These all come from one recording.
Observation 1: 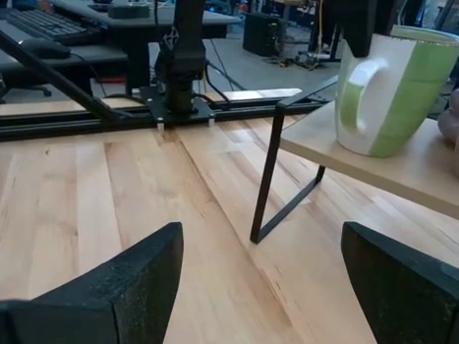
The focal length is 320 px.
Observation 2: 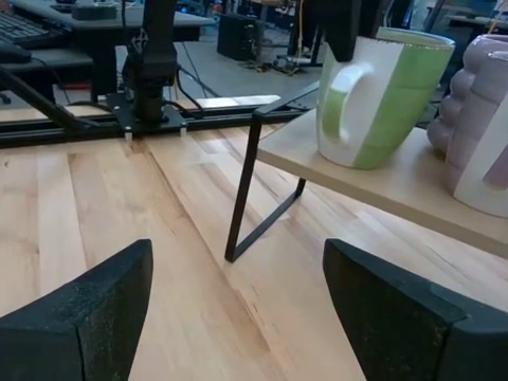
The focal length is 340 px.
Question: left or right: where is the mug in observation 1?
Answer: right

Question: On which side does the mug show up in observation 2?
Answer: right

